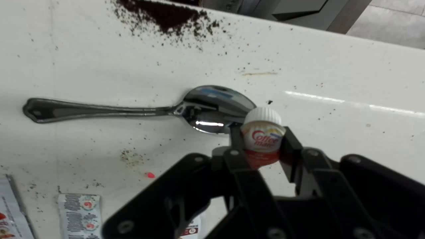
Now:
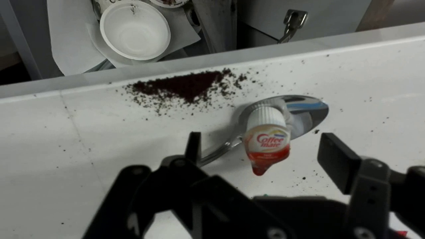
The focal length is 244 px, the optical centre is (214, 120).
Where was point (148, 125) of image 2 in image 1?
[119, 41]
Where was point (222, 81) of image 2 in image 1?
[197, 21]
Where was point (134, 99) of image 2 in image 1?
[115, 10]
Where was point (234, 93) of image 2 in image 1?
[205, 36]
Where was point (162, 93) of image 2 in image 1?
[141, 14]
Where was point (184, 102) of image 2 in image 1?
[159, 30]
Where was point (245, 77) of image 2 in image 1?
[218, 25]
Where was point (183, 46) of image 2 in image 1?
hidden
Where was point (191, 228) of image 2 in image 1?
on the gripper
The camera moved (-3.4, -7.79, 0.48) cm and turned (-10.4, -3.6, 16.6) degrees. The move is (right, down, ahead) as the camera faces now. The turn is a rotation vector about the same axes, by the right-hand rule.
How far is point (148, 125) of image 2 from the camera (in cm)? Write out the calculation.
Same point in image 1: (119, 41)
Lens distortion: small
Without the rotation = (119, 41) rotated by (10.4, 3.6, -16.6) degrees = (105, 23)
Disparity in y = 23 - 125 = -102 px
Pixels from centre = 23 - 120 = -97 px
Depth = (focal length * move down - pixels from centre * move ahead) / disparity = (244 * (-7.79) - (-97) * 0.48) / (-102) = (-1900.76 - (-46.56)) / (-102) = -1854.2 / (-102) = 18.2 cm
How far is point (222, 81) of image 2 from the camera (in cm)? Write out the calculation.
Same point in image 1: (197, 21)
Lens distortion: small
Without the rotation = (197, 21) rotated by (10.4, 3.6, -16.6) degrees = (175, -26)
Disparity in y = -26 - 81 = -107 px
Pixels from centre = -26 - 120 = -146 px
Depth = (focal length * move down - pixels from centre * move ahead) / disparity = (244 * (-7.79) - (-146) * 0.48) / (-107) = (-1900.76 - (-70.08)) / (-107) = -1830.68 / (-107) = 17.1 cm
